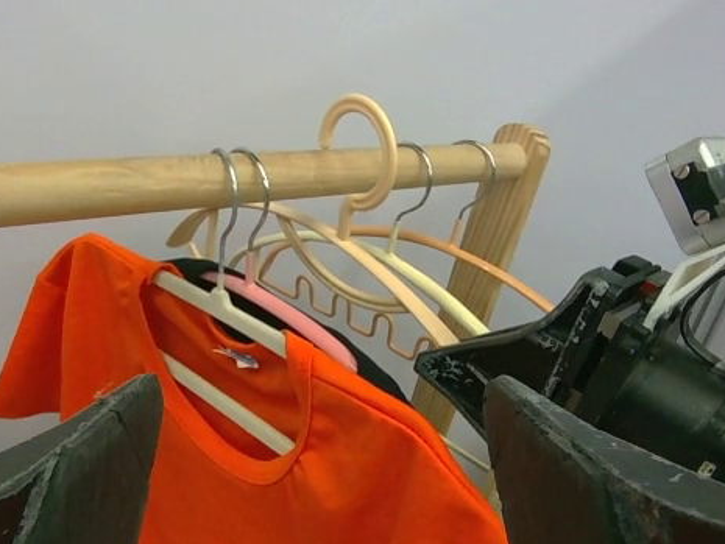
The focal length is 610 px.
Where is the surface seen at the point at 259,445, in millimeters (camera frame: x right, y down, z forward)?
(-60, 100, 345)

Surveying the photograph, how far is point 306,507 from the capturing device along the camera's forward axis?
30.6 centimetres

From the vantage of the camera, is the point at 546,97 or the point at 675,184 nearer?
the point at 675,184

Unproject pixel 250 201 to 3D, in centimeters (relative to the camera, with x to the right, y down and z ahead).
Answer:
(-6.2, -3.8, 33.6)

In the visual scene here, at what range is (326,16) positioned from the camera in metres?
0.590

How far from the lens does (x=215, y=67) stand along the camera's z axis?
57.2cm

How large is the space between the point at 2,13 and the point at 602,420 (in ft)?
1.760

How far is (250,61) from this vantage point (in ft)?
1.907

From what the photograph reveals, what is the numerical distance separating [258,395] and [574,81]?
55.3 cm

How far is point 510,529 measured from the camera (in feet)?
0.419

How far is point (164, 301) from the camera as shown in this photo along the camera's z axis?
0.386m

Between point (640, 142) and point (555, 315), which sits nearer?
point (555, 315)

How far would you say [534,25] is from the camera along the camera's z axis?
669 millimetres

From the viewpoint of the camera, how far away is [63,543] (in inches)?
3.44

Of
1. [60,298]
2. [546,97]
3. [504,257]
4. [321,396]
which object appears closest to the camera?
[321,396]

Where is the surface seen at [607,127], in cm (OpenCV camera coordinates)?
(29.0, -17.1, 75.4)

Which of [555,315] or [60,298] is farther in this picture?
[60,298]

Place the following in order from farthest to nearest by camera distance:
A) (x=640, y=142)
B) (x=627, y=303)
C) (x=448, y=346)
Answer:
(x=640, y=142), (x=448, y=346), (x=627, y=303)

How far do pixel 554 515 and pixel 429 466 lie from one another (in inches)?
6.32

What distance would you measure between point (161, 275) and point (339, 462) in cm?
17.1

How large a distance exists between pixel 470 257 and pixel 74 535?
16.15 inches

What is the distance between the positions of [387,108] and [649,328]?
45.4cm

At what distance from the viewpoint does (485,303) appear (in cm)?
54.6
